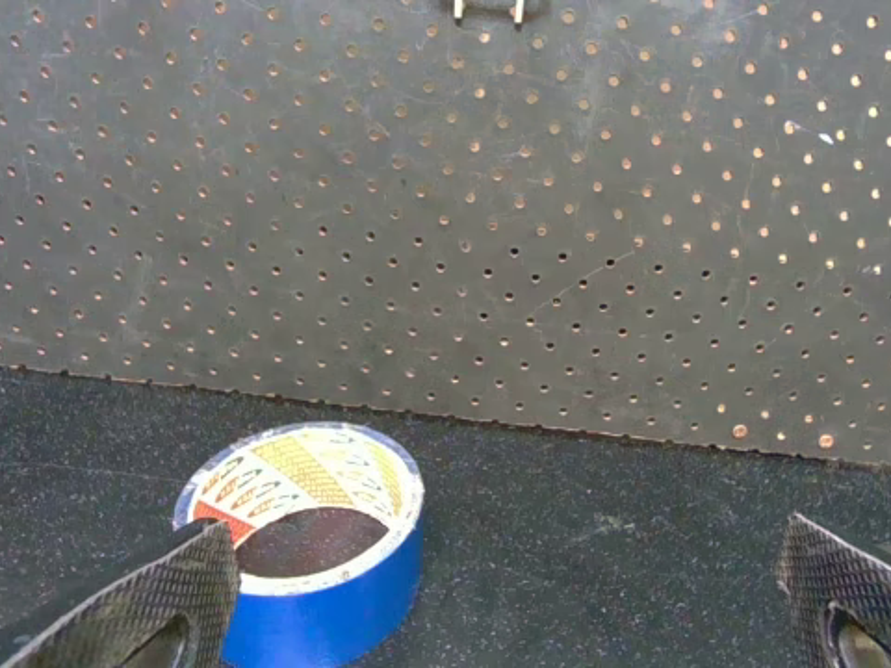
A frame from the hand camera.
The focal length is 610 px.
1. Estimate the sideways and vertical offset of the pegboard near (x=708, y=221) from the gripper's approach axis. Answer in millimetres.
In the gripper's own frame, pointing the fingers straight at the pegboard near (x=708, y=221) calls for a shift of 99 millimetres to the right and 22 millimetres down.
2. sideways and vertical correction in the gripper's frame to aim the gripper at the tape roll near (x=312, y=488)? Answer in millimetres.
Shift 95 millimetres to the left and 122 millimetres down.
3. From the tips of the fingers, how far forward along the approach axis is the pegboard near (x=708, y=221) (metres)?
Roughly 0.236 metres.
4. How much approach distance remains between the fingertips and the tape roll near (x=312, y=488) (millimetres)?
Estimated 142 millimetres.
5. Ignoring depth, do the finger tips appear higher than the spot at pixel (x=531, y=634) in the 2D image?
Yes.
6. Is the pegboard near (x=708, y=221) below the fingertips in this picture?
No.
